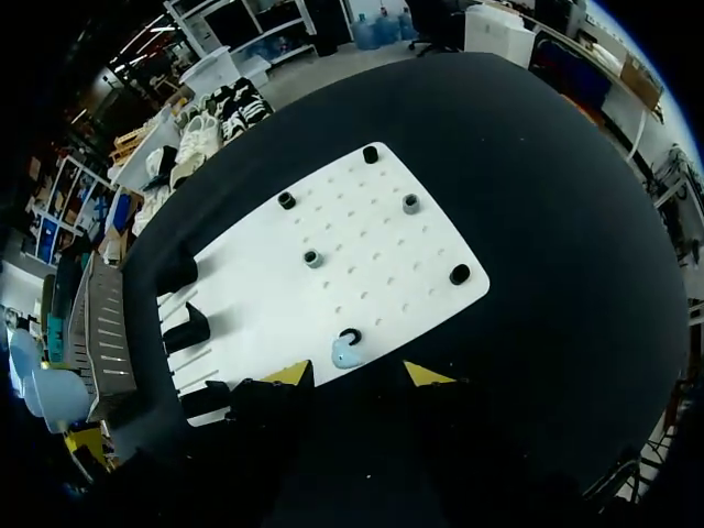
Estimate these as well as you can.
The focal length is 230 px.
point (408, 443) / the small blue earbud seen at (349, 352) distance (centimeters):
8.9
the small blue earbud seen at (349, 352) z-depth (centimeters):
11.5
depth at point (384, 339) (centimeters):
14.5
